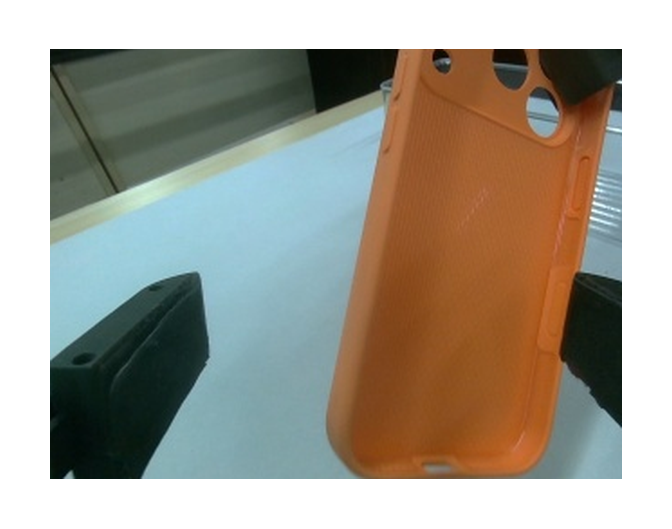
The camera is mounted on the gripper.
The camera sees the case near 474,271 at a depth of 12.2 centimetres.
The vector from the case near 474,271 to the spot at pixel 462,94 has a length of 5.6 centimetres.
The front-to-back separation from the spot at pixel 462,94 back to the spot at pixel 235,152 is 37.8 centimetres.
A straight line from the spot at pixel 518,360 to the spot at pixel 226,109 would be 161.6 centimetres long.
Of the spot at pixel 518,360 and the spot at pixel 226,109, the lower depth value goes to the spot at pixel 518,360.
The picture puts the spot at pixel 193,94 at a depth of 142.3 centimetres.
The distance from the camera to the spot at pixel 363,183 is 35.8 centimetres.
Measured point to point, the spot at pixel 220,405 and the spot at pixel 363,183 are 23.1 centimetres apart.
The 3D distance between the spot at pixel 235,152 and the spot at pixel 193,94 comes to 110.6 centimetres.
